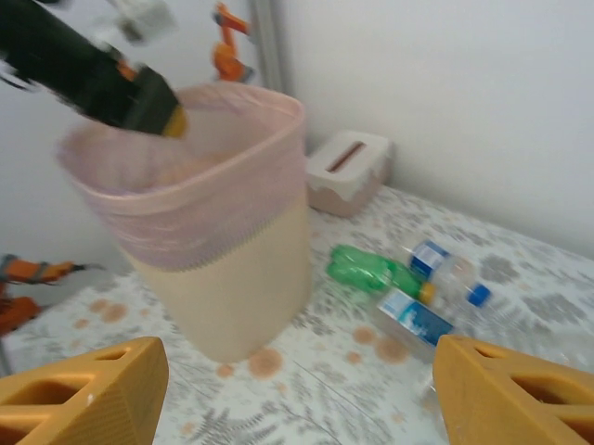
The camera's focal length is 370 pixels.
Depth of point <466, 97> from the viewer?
62.1cm
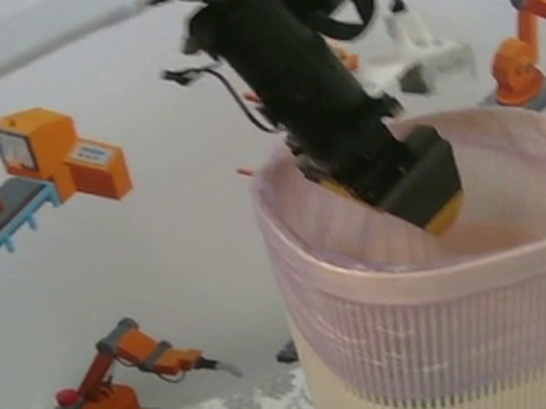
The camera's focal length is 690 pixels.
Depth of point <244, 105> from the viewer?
75.1cm
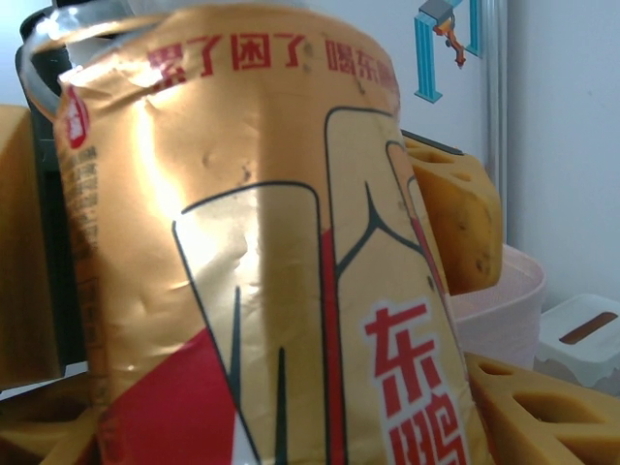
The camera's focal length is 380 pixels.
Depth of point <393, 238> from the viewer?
6.1cm
